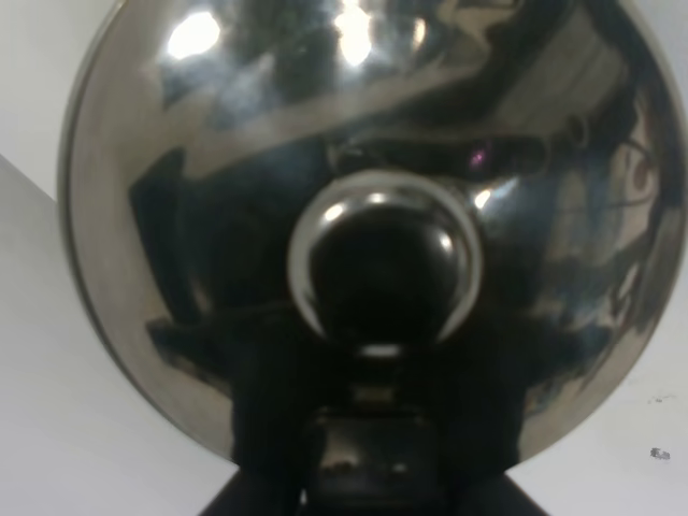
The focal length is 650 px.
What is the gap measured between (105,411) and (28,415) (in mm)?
42

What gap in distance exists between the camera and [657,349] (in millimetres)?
257

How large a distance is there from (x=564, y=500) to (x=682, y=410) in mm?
137

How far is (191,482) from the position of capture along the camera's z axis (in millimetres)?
410

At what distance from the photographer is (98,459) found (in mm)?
393

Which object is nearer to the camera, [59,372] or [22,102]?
[22,102]

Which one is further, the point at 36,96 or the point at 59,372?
the point at 59,372

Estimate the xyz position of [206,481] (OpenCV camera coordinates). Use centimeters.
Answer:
(-8.5, 14.2, 41.4)

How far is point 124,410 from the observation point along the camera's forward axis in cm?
39.9

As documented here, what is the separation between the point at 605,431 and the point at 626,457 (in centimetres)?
2.3

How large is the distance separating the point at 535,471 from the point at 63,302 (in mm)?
293

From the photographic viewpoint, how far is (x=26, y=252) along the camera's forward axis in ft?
1.25

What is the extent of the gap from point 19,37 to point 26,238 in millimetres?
148

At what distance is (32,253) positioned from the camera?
0.39 m

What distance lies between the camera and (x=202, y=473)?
1.353ft

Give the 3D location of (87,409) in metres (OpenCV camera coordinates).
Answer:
(-0.152, 0.091, 0.392)

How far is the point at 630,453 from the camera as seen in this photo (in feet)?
1.06

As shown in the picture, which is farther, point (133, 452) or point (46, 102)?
point (133, 452)

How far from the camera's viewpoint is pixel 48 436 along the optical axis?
1.265 ft

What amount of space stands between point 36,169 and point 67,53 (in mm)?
100

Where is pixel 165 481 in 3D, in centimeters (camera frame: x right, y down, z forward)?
(-10.9, 13.8, 40.5)
